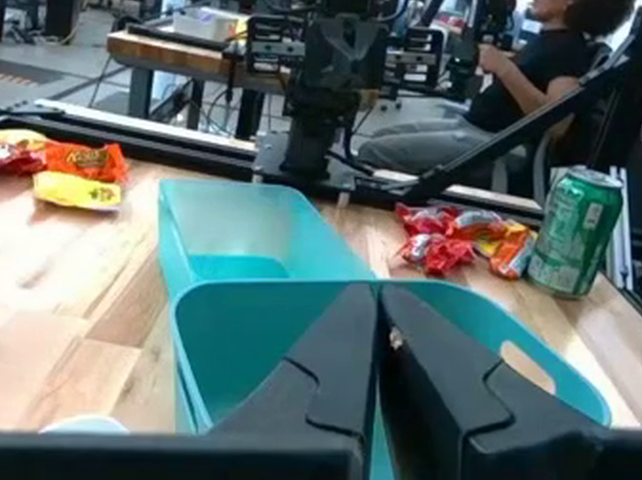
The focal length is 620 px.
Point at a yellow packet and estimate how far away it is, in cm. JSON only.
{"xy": [60, 189], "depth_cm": 59.0}
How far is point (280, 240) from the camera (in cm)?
56.4
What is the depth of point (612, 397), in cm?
46.8
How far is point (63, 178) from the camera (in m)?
0.61
